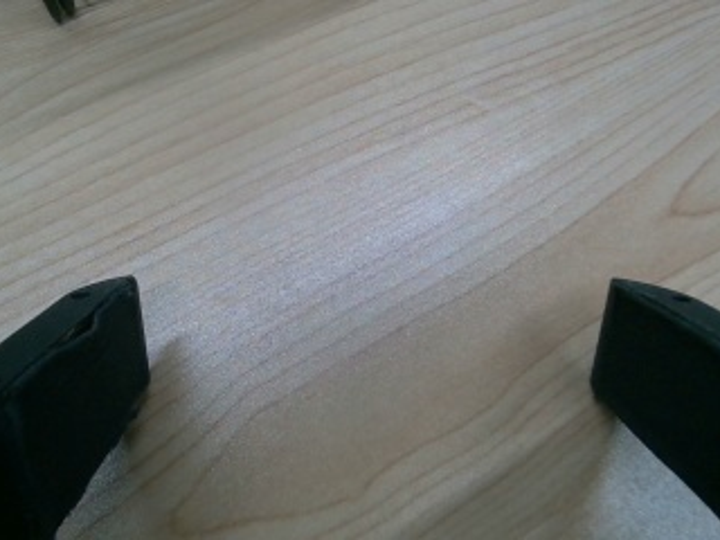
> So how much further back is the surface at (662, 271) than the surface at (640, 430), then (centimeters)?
Around 3.3 cm deeper.
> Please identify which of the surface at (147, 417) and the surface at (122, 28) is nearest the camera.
Going with the surface at (147, 417).
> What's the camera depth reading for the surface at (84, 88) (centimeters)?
That's 12.9 cm.
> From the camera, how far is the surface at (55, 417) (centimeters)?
Its depth is about 5.9 cm.
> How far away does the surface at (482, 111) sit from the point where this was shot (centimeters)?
Somewhere near 13.5 cm.
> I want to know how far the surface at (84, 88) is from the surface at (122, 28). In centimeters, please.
Looks like 2.6 cm.
